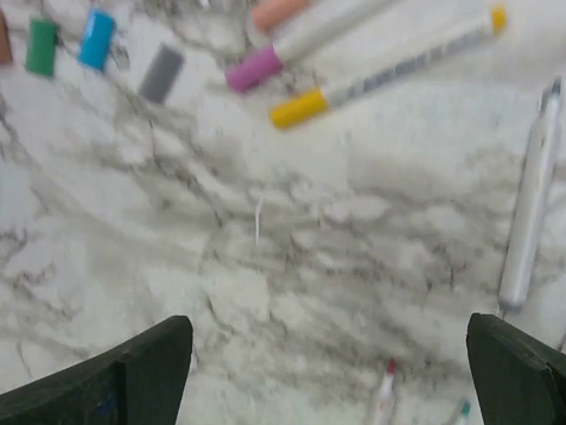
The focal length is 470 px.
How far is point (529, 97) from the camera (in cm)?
22.3
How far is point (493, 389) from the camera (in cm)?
12.5
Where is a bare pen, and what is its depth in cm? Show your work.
Location: (533, 205)
Edges: (518, 193), (547, 199)
Apparent size = √((547 - 518)² + (199 - 193)²) = 30 px
Physical size ≈ 1.4 cm
Distance from the camera = focal length × physical size / apparent size = 470 × 1.4 / 30 = 21.9 cm
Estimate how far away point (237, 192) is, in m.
0.260
